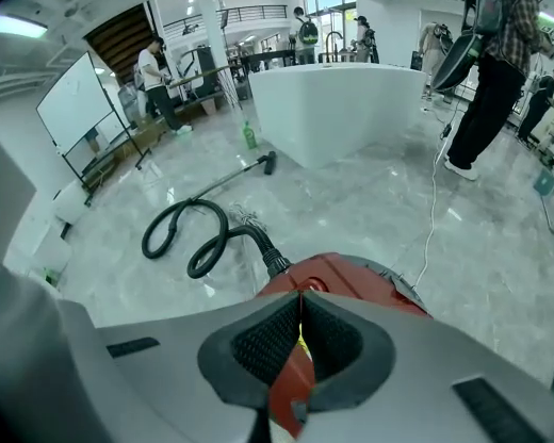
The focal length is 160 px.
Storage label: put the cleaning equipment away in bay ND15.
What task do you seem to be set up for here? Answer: Vacuuming the floor
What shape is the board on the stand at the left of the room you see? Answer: Rectangular
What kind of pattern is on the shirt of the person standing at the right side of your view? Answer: The shirt has a plaid, checked pattern.
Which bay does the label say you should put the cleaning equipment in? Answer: Bay ND15
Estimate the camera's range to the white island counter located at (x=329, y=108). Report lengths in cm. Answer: 73.6 centimetres
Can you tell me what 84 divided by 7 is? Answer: 12
